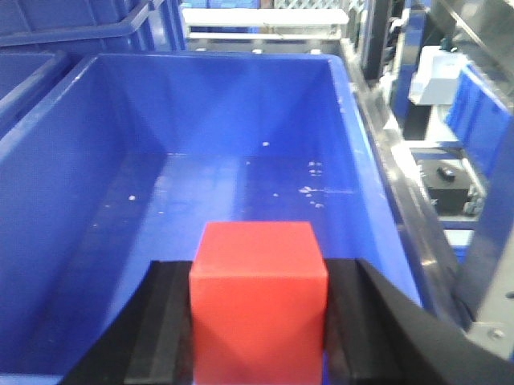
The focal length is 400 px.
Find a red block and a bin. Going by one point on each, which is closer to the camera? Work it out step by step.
Red block: pixel (259, 277), depth ≈ 9.6 cm
Bin: pixel (116, 172), depth ≈ 61.1 cm
Comparison: 9.6 < 61.1
Closer: red block
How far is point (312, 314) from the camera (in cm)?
10.0
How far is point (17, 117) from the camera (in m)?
0.464
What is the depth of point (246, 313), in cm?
9.9
